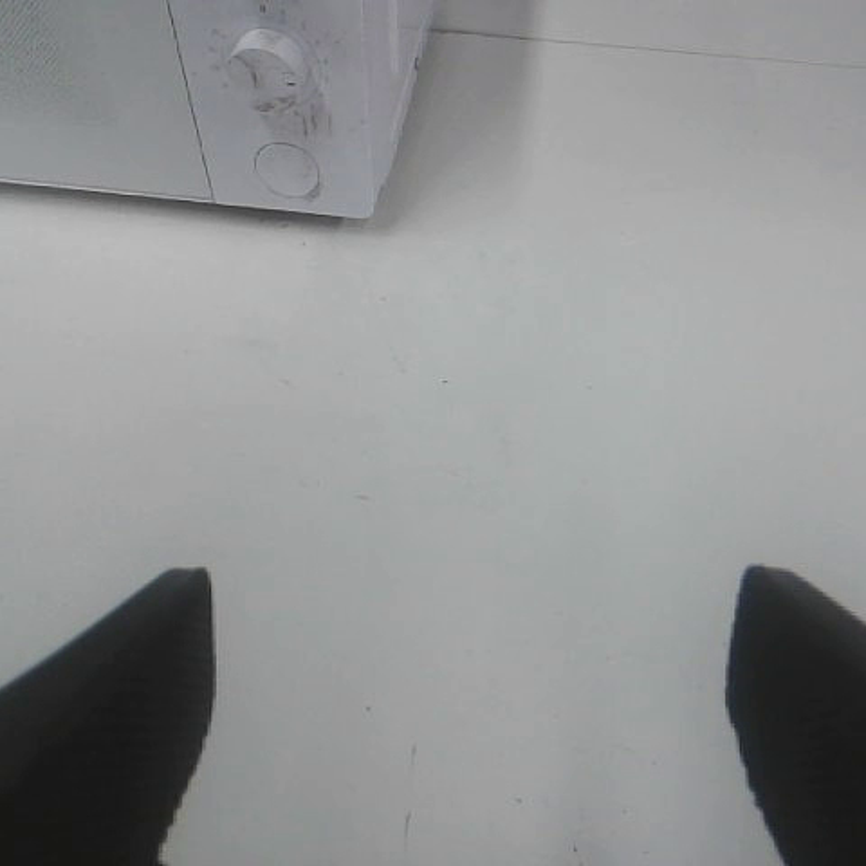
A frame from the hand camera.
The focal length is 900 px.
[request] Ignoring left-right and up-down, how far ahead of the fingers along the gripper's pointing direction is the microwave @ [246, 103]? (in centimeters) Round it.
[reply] 39
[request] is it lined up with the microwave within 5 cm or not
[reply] nope
